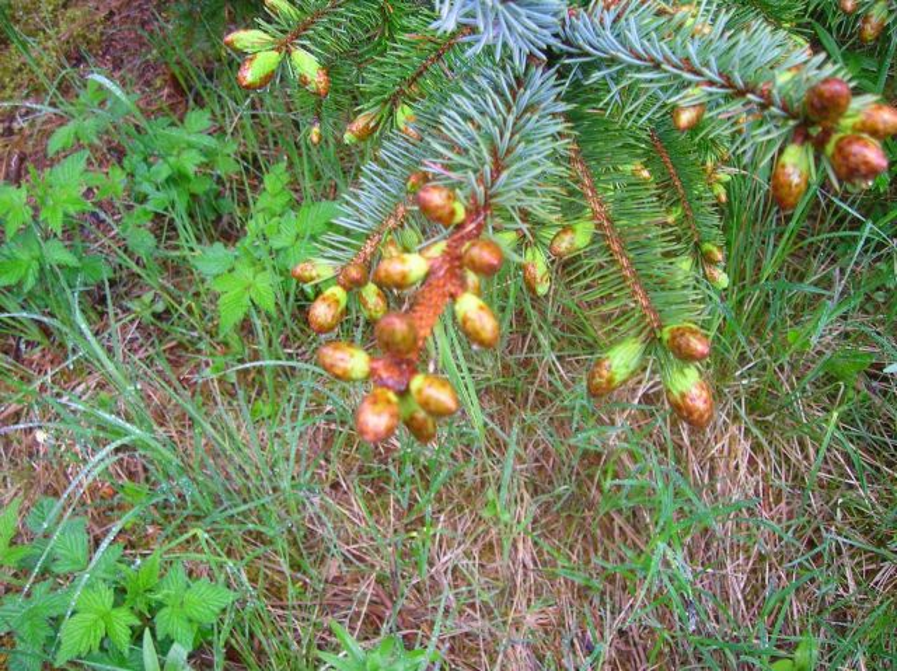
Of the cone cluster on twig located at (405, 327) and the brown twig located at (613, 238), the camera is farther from the brown twig.
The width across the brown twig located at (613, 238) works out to 0.005 m.
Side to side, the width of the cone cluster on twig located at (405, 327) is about 0.055 m.
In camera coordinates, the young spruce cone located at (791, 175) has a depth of 0.273 m.
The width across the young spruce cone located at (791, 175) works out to 0.010 m.
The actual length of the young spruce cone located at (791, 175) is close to 0.017 m.
